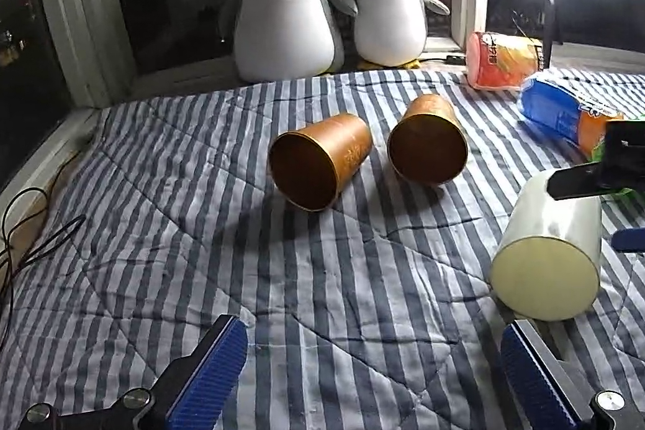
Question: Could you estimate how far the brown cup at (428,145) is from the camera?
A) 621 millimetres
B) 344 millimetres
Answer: B

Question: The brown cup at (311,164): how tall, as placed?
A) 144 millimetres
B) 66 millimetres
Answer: B

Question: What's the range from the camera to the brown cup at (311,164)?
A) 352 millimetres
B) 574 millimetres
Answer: A

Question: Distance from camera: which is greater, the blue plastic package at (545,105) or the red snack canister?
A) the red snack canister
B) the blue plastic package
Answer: A

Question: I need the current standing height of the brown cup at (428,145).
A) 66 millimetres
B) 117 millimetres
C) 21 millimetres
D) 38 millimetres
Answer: A

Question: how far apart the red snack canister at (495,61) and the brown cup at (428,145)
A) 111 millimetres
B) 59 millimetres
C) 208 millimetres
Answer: C

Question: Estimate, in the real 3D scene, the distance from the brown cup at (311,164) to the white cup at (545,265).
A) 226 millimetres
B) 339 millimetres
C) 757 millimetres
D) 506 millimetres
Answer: A

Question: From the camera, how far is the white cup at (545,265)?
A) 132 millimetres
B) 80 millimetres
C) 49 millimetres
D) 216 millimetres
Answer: D

